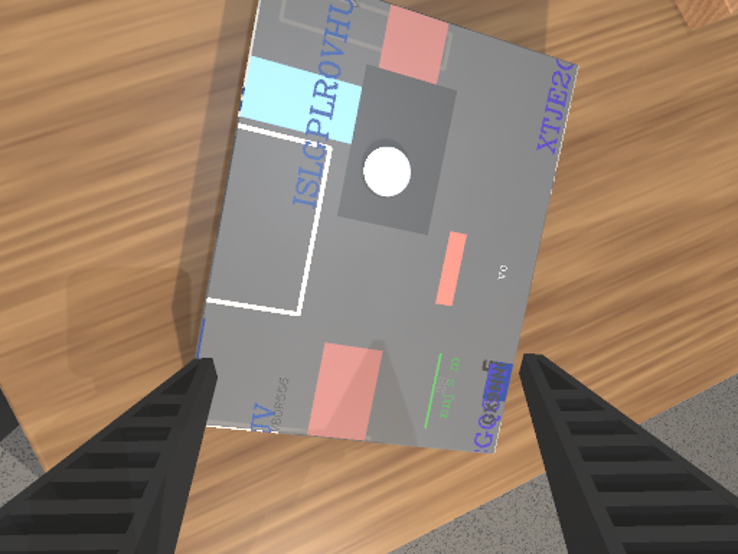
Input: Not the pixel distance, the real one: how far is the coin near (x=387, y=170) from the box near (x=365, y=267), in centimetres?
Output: Measured in 3D, the distance from the coin near (x=387, y=170) to the box near (x=365, y=267) is 4 cm.
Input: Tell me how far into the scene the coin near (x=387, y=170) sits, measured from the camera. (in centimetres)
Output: The coin near (x=387, y=170) has a depth from the camera of 20 cm.
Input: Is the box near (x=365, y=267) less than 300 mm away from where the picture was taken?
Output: yes
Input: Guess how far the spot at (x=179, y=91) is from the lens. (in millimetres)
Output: The distance between the lens and the spot at (x=179, y=91) is 205 mm.
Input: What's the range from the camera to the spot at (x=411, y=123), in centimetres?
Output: Measured from the camera, the spot at (x=411, y=123) is 20 cm away.
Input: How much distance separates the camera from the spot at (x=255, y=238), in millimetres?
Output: Relative to the camera, the spot at (x=255, y=238) sits at a depth of 191 mm.
